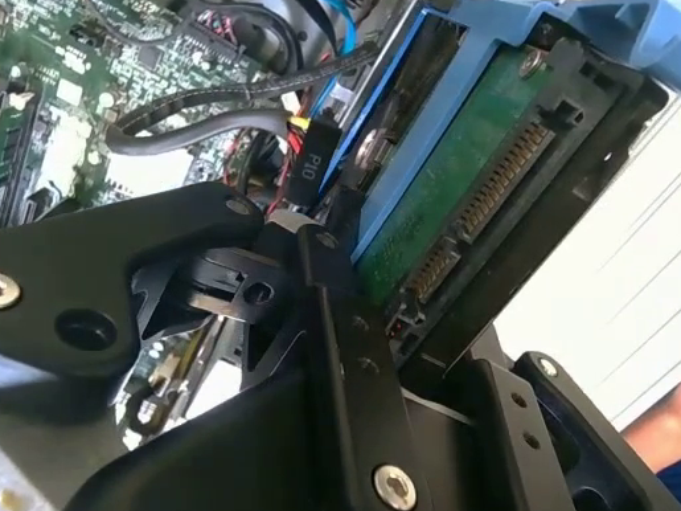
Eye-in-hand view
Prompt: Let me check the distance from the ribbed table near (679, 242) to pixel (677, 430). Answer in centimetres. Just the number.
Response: 34.6

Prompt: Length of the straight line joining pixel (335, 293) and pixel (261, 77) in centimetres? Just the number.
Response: 24.2

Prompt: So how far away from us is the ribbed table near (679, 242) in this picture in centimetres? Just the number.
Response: 36.2

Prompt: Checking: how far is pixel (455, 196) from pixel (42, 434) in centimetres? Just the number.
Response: 7.6

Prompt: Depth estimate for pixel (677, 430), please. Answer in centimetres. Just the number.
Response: 59.0

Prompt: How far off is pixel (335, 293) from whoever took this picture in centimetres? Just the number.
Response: 9.8

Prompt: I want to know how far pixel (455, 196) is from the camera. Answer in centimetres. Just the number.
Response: 10.0

